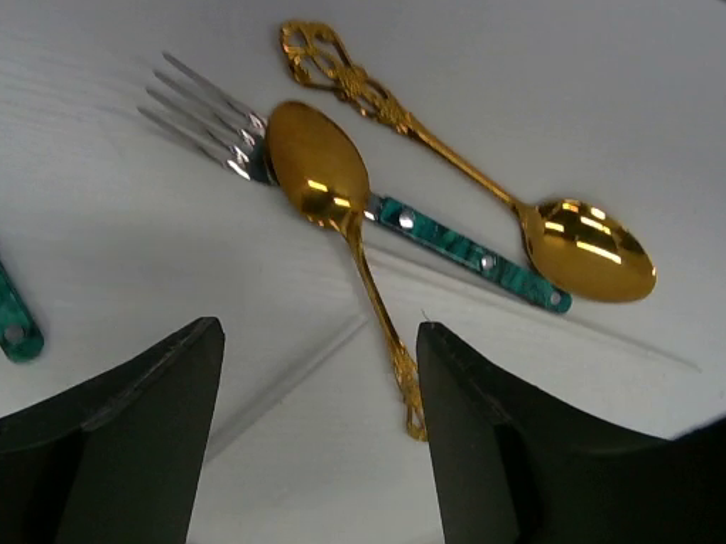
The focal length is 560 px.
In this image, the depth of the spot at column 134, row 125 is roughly 194 millimeters.
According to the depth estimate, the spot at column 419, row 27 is 233 millimeters from the camera.
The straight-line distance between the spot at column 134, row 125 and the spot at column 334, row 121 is 76 millimeters.
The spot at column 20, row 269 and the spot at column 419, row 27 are 181 millimeters apart.
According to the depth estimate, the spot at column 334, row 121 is 223 millimeters from the camera.
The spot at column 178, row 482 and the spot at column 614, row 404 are 264 millimeters apart.
